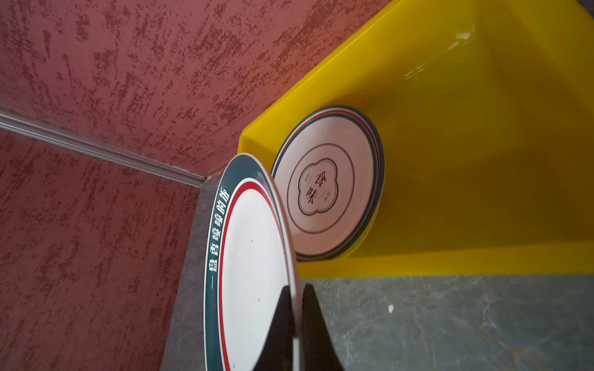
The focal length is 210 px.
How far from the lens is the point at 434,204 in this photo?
0.720 feet

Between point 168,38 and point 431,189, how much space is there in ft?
1.298

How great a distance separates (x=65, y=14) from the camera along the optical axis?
0.277m

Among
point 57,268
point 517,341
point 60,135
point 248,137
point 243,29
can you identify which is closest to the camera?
point 517,341

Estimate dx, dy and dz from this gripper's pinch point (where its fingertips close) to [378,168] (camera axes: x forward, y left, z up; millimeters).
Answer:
(117, -86, 63)

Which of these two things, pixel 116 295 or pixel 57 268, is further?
pixel 116 295

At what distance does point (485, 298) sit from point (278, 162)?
0.932ft

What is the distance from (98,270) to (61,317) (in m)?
0.109

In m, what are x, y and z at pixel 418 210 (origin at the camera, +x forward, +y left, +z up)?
(0.229, -0.138, -0.029)

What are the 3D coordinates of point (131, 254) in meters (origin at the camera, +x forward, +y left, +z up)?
(0.631, 0.493, -0.206)

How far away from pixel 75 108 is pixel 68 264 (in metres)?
0.373

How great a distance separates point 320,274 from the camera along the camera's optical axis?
188 mm

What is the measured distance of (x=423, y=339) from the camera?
198 millimetres

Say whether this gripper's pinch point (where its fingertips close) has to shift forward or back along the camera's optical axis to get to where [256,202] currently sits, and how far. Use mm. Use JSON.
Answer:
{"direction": "forward", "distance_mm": 70}

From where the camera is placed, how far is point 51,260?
1.697ft

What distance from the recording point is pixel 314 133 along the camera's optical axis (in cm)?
31.2

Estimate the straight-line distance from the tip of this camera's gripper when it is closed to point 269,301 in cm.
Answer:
5.4

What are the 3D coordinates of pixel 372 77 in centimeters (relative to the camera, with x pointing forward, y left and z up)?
(27.8, -10.7, 13.0)

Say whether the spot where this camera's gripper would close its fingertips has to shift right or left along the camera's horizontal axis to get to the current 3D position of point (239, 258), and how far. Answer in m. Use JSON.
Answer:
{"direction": "left", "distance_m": 0.049}

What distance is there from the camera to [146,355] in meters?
0.606

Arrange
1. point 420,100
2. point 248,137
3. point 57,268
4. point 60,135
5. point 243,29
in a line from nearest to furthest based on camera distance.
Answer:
1. point 420,100
2. point 243,29
3. point 248,137
4. point 57,268
5. point 60,135

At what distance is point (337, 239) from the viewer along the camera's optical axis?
231mm

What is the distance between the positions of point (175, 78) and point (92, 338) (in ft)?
2.150

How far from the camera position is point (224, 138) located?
0.549 metres

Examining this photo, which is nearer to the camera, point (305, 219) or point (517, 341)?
point (517, 341)

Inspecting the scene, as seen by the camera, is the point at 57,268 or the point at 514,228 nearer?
the point at 514,228

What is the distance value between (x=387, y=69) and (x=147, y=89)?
42.4cm
